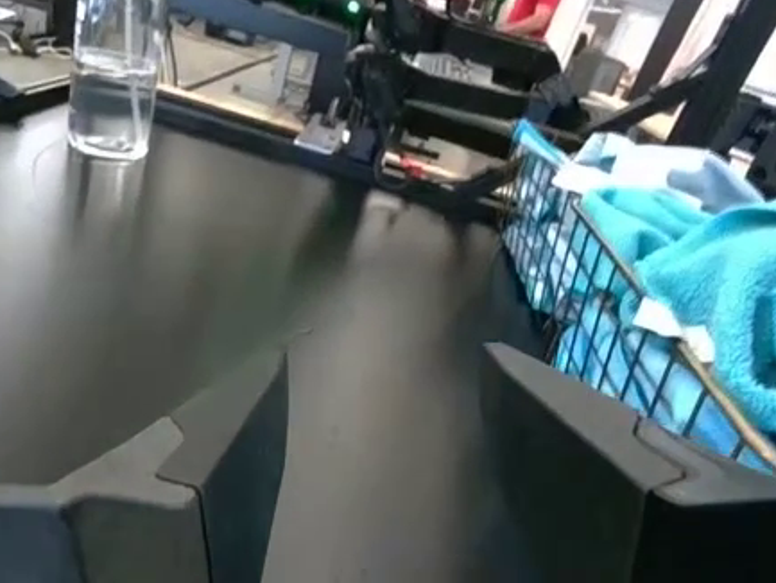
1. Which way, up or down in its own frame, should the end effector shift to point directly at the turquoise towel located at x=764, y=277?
down
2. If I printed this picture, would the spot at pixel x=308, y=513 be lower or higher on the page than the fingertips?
lower
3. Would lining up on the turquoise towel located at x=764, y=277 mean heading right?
yes
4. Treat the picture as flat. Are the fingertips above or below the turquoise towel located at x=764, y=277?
below
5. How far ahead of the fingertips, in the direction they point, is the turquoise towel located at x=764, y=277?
0.114 m
